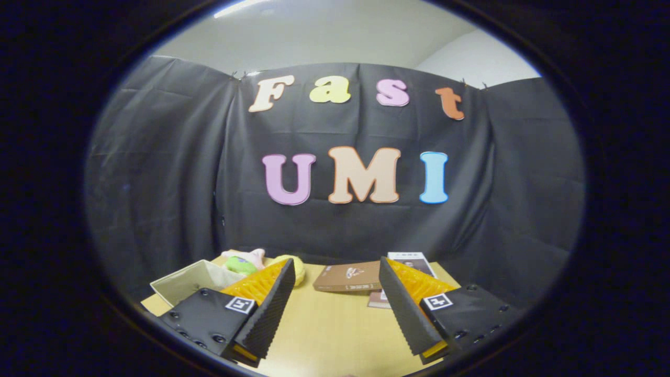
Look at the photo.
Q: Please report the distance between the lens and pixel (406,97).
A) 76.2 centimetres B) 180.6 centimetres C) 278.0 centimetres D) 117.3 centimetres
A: A) 76.2 centimetres
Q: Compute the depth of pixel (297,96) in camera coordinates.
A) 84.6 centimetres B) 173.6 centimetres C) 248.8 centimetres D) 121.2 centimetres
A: A) 84.6 centimetres
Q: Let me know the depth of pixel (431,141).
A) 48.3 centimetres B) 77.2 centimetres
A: B) 77.2 centimetres
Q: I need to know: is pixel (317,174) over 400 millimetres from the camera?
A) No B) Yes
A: B) Yes
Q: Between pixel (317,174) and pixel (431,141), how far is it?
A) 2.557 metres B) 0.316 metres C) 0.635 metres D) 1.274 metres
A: C) 0.635 metres
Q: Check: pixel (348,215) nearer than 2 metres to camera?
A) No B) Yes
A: B) Yes
